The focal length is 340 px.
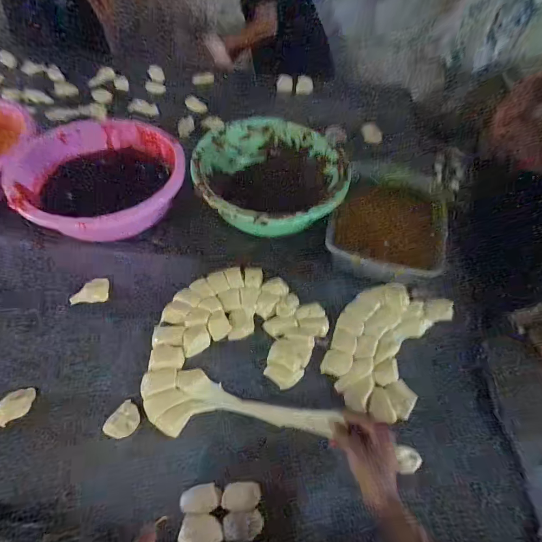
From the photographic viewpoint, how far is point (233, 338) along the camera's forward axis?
2.114 feet

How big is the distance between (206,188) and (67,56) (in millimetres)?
932

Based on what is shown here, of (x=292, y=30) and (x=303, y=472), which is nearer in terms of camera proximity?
(x=303, y=472)

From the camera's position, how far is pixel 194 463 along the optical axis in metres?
0.52

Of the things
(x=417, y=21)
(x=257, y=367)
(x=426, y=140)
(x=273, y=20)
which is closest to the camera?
(x=257, y=367)

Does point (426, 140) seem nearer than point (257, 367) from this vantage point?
No

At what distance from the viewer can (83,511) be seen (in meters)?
0.49

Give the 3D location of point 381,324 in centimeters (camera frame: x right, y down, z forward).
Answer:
(21.5, 10.4, 66.0)

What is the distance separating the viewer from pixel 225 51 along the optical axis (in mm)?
1165

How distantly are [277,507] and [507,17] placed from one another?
2209mm

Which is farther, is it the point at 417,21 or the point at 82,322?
the point at 417,21

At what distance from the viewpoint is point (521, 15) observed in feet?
5.14

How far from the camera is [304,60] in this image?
1191 mm

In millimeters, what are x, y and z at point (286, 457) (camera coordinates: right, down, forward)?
(23, 282, 510)

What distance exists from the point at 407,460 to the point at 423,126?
4.248 ft

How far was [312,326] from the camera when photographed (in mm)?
665

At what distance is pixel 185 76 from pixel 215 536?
4.240 feet

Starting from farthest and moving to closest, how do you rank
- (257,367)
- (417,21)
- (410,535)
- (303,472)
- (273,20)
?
1. (417,21)
2. (273,20)
3. (257,367)
4. (303,472)
5. (410,535)

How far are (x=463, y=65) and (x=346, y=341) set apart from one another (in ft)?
6.57

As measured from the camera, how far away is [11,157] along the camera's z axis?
73.6 centimetres

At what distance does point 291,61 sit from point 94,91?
26.28 inches

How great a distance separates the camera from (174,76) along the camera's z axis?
46.77 inches

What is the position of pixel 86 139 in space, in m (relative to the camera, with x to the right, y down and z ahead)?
(-0.462, -0.329, 0.846)
